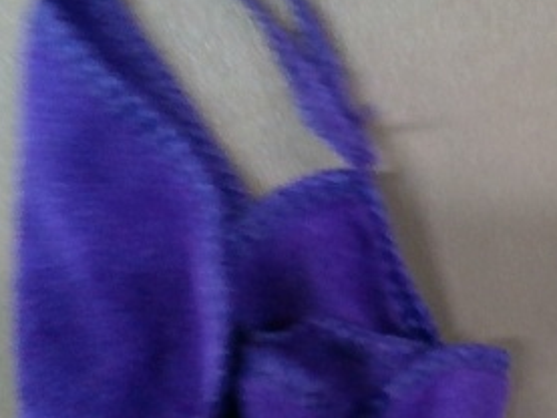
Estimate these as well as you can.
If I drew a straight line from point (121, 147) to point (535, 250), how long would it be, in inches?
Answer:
3.2 inches
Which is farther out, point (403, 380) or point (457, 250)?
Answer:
Point (457, 250)
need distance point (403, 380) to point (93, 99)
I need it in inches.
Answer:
3.0 inches
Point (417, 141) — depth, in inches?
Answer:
5.9 inches
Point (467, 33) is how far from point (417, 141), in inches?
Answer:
0.9 inches
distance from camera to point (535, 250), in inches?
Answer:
5.7 inches
